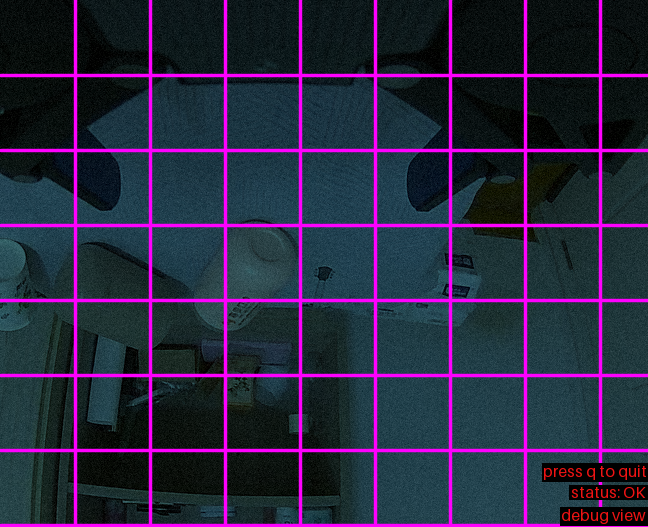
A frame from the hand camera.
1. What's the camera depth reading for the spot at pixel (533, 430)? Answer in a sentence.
The spot at pixel (533, 430) lies at roughly 1.157 meters from the camera.
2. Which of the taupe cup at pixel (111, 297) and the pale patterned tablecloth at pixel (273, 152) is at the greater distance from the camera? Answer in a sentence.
When the taupe cup at pixel (111, 297) and the pale patterned tablecloth at pixel (273, 152) are compared by camera distance, the farther is the taupe cup.
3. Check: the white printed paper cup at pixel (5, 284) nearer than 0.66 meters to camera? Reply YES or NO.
YES.
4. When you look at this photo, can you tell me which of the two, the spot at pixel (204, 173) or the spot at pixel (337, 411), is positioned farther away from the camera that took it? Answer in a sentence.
Ranking the spot at pixel (204, 173) and the spot at pixel (337, 411) by depth, the farther comes out as the spot at pixel (337, 411).
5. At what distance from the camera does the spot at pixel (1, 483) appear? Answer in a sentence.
From where the picture was taken, the spot at pixel (1, 483) is about 0.496 meters away.
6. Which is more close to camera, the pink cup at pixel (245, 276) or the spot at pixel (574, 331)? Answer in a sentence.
Checking the pink cup at pixel (245, 276) against the spot at pixel (574, 331), the one with less depth is the pink cup at pixel (245, 276).
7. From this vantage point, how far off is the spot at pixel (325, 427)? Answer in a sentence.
The camera sees the spot at pixel (325, 427) at a depth of 0.808 meters.
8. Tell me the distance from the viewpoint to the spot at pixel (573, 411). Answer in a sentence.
From where the picture was taken, the spot at pixel (573, 411) is about 1.202 meters away.
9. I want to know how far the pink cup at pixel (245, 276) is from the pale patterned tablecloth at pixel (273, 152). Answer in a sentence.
The vector from the pink cup at pixel (245, 276) to the pale patterned tablecloth at pixel (273, 152) has a length of 0.099 meters.
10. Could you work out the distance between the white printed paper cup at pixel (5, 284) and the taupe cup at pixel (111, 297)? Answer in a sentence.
From the white printed paper cup at pixel (5, 284) to the taupe cup at pixel (111, 297) it is 0.110 meters.
